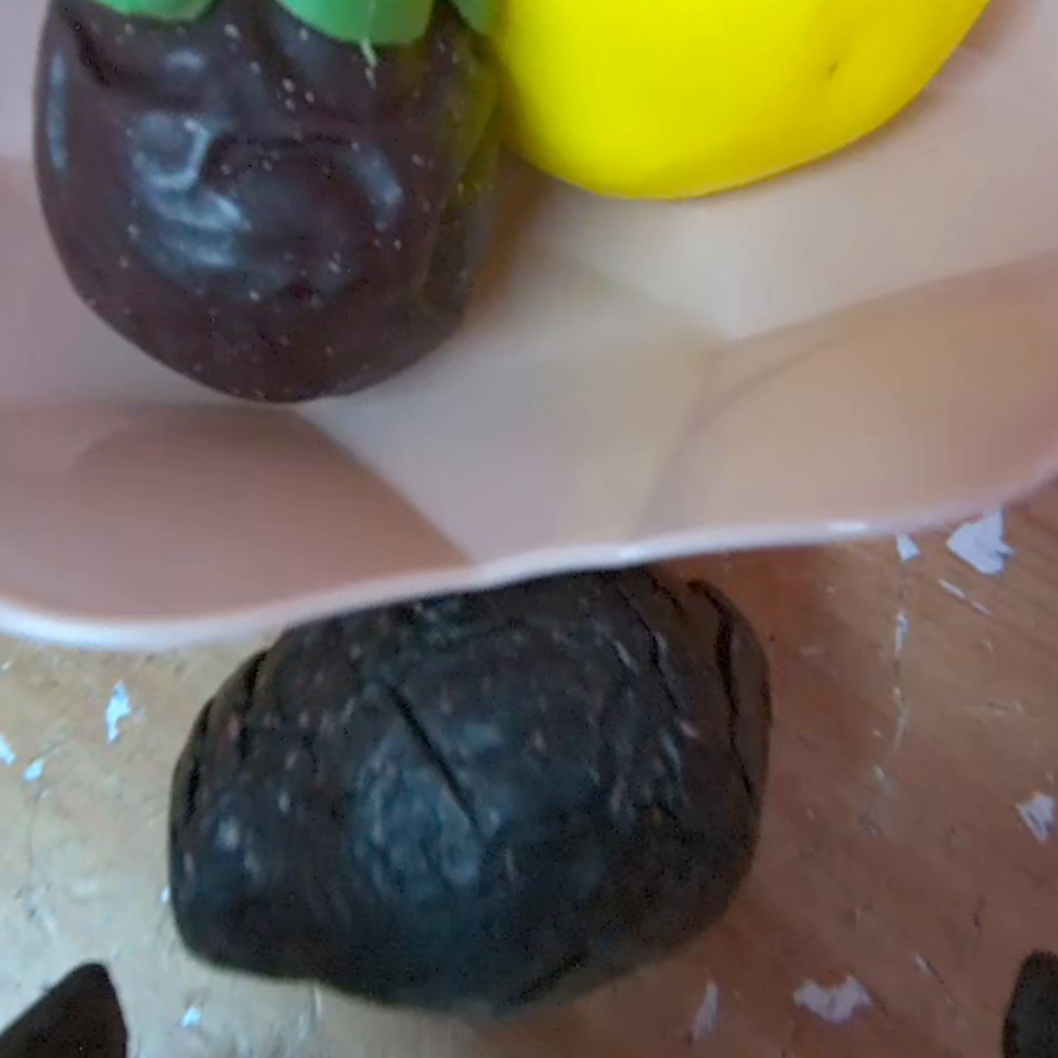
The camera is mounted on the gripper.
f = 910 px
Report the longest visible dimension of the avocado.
I'd put the avocado at 75 millimetres.
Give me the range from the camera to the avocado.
98 millimetres or so.
